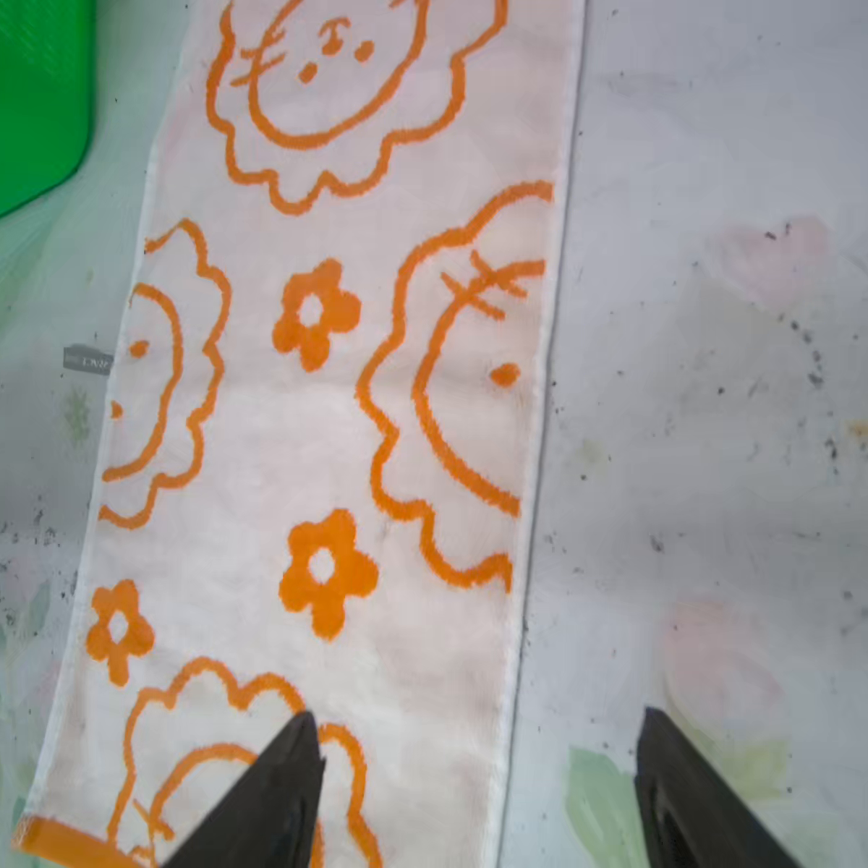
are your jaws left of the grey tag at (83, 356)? no
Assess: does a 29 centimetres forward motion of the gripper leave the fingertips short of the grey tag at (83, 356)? no
